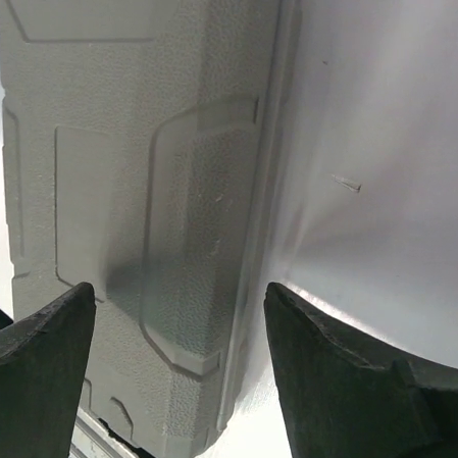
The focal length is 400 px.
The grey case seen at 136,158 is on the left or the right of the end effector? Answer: For the grey case seen at 136,158, it's left.
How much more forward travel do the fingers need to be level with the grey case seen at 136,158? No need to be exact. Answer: Looks like 2cm.
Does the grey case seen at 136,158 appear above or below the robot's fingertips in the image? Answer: In the image, the grey case seen at 136,158 is above the robot's fingertips.
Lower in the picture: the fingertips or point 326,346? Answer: In the picture, point 326,346 appears lower than the fingertips.
